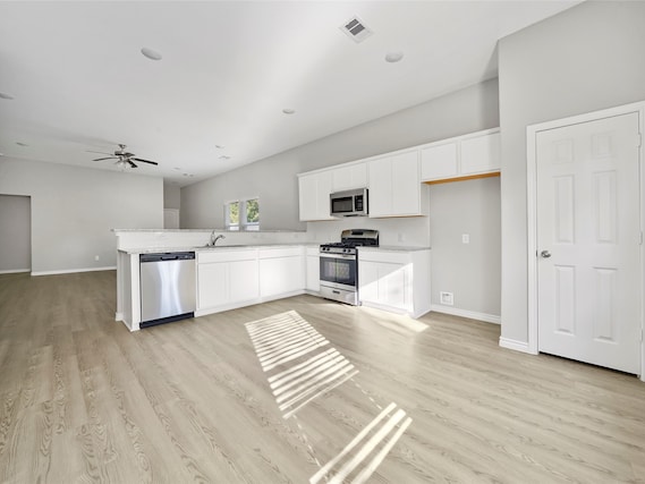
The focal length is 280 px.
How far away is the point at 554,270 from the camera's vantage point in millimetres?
2468

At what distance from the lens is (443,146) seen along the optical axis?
3.45m

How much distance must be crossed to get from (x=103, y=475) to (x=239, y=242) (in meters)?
3.95

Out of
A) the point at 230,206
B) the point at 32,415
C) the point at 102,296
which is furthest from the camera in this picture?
the point at 230,206

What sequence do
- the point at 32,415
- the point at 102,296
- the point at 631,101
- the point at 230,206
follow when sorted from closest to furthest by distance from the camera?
the point at 32,415 → the point at 631,101 → the point at 102,296 → the point at 230,206

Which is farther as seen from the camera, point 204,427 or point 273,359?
point 273,359

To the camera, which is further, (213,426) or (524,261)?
(524,261)

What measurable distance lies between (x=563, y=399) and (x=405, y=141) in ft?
11.5

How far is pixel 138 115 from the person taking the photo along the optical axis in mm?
4481

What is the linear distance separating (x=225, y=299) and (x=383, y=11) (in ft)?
12.3

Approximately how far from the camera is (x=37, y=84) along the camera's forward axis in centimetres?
356

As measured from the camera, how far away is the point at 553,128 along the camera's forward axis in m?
2.44

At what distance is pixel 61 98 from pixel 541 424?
6.21 meters

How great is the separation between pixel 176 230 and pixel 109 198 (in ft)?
19.8

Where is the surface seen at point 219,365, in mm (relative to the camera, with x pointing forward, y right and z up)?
(2421, -887, -1064)

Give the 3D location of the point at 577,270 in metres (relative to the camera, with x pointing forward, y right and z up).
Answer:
(2.36, 2.17, -0.24)

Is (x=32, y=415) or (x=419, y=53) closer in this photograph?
(x=32, y=415)

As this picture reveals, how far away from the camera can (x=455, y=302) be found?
3.73m

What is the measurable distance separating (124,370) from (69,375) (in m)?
0.38

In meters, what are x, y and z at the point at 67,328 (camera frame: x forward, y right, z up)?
(3.40, -3.06, -1.03)

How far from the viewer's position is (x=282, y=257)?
479 centimetres

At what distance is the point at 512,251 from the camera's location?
2.70 m

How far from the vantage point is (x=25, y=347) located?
2.80 metres
